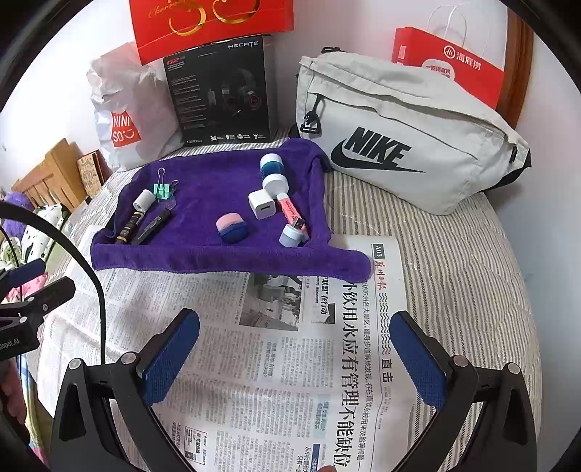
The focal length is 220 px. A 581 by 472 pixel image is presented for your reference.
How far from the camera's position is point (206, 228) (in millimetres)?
285

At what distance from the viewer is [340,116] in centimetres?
28.3

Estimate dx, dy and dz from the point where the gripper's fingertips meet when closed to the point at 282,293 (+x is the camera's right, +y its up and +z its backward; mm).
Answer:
(-15, -14, -104)

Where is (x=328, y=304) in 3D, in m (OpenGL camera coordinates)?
(0.034, -0.060, -0.224)

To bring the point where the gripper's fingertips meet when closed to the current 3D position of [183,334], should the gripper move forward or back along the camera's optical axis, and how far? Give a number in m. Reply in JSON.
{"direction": "back", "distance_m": 0.042}

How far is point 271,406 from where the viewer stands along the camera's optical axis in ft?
0.521

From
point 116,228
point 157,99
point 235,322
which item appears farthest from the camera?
point 157,99

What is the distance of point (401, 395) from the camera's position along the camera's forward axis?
0.157 meters

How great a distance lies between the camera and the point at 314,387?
0.556 feet

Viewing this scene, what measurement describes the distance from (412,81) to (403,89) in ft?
0.073

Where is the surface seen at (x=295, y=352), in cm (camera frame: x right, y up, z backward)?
(0.0, -9.9, -19.4)

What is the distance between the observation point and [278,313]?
0.220 metres

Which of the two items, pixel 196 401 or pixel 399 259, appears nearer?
pixel 196 401

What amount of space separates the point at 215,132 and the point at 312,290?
0.393m

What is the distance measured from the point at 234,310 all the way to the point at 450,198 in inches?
12.82

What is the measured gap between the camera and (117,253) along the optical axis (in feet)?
0.770

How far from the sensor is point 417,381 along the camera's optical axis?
0.071 meters

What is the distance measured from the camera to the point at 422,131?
235mm

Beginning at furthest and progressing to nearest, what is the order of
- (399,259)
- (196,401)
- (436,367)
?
1. (399,259)
2. (196,401)
3. (436,367)

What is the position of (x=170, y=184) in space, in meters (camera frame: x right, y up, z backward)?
(-0.228, 0.113, -0.351)

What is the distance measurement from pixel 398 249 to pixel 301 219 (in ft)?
0.402

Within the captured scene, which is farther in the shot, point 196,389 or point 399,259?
point 399,259

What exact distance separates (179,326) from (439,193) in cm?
33.7

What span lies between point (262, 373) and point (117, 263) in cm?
25.5

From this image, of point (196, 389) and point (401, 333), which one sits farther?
point (196, 389)

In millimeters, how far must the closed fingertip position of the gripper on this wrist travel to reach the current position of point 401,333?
62

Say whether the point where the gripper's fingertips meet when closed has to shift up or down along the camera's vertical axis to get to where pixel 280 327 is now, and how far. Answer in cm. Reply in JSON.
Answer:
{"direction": "down", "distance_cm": 4.3}
